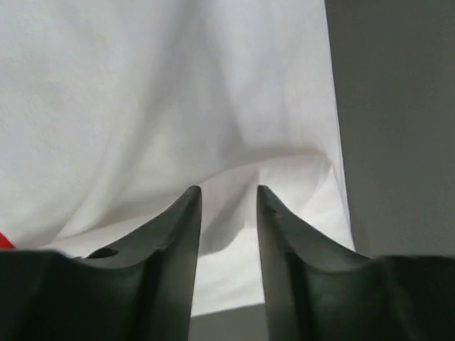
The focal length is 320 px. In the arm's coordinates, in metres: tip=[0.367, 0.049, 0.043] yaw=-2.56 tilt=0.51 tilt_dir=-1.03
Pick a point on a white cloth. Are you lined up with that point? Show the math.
White cloth: pixel (142, 76)
Spot straight below the gripper: (228, 171)
Offset right in the image ≈ -0.041 m
Offset up in the image ≈ 0.051 m
Image right, in the arm's axes = (cos(yaw), sin(yaw)) = (cos(-2.56), sin(-2.56)) = (-0.836, -0.549)
Image up, in the arm's axes = (-sin(yaw), cos(yaw)) = (0.549, -0.836)
Move = offset right × image right + offset up × image up = -0.041 × (-0.836, -0.549) + 0.051 × (0.549, -0.836) = (0.062, -0.020) m
New position = tip + move = (0.367, 0.049) + (0.062, -0.020) = (0.429, 0.029) m
Length of the move = √(0.062² + (-0.020)²) = 0.065 m
Lined up (within 0.02 m)? 0.065 ≥ 0.02, so no
